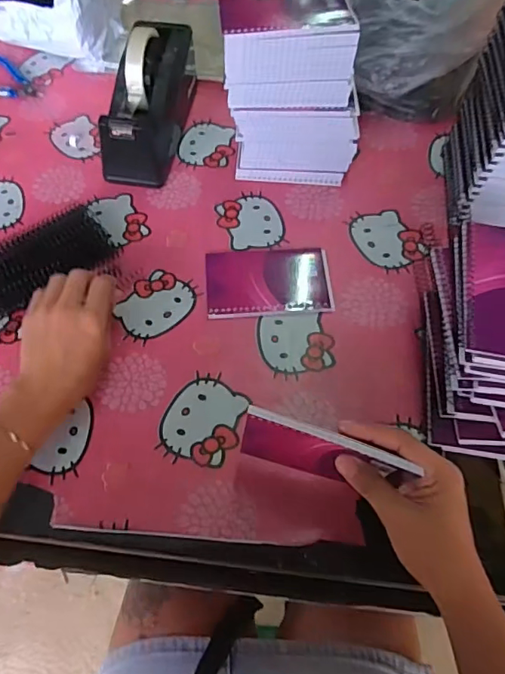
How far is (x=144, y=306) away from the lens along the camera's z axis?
0.535m

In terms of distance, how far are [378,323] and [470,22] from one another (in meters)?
0.383

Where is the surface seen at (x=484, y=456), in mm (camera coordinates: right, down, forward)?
(207, 106, 471)

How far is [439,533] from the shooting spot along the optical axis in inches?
14.41

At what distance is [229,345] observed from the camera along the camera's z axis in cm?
51.7

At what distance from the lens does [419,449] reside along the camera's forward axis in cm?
37.1

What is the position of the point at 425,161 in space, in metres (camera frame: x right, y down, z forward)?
(0.217, -0.223, 0.641)

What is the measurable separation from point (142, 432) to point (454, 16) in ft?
1.891

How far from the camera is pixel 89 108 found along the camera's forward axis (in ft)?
2.206

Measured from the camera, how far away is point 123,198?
0.605m

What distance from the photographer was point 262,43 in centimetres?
49.2

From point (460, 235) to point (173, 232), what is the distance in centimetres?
30.6

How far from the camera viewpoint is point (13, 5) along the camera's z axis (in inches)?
26.00

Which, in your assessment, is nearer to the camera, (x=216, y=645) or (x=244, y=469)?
(x=244, y=469)

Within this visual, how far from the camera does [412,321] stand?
0.527 metres

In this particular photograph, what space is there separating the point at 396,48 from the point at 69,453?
1.938 ft

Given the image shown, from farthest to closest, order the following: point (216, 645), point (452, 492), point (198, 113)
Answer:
point (198, 113)
point (216, 645)
point (452, 492)

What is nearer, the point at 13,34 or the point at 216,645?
the point at 216,645

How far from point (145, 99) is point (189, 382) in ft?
1.124

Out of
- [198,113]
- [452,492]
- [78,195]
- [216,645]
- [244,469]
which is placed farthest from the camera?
[198,113]

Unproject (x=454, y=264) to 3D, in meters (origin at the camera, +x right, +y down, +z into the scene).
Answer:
(0.180, -0.066, 0.463)

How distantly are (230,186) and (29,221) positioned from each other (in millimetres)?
250

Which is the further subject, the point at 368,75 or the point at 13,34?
the point at 13,34
